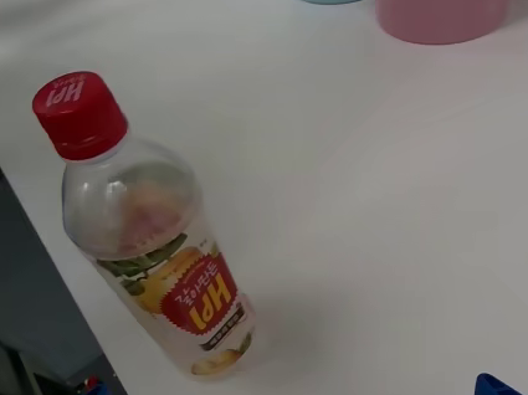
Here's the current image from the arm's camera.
The width across the bottle near 153,252 works out to 6.3 centimetres.
Along the camera's viewing axis, the bottle near 153,252 is 22.8 centimetres out.
